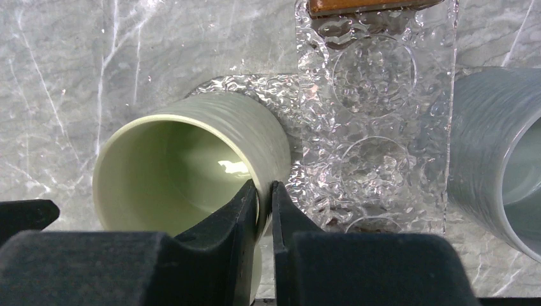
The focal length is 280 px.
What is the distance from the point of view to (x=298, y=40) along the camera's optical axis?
0.14 m

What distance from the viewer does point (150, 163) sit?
175mm

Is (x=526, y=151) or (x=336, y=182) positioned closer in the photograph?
(x=336, y=182)

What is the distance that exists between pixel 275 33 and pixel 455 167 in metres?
0.14

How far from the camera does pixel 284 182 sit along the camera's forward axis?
205mm

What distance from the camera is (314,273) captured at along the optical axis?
0.03 meters

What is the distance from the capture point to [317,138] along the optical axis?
0.15m

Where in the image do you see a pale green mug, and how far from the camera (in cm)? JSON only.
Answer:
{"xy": [185, 166], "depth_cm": 19.5}

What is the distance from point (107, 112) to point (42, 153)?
7.8cm

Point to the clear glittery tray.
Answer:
(377, 127)

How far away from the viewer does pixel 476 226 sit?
0.715ft

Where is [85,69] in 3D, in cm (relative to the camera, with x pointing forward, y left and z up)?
(22.1, 15.3, 6.6)

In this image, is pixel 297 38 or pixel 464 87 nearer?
pixel 297 38

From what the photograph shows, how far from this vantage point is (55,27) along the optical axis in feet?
0.71

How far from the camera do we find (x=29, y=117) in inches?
9.28

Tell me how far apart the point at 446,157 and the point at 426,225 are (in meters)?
0.04

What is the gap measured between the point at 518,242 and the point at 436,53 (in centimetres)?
9.6

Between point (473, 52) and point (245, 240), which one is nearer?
point (245, 240)

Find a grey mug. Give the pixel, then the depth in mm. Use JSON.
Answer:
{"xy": [498, 160], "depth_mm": 120}

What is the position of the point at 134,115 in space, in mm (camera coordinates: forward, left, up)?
(225, 115, 30)

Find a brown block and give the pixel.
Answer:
[370, 6]
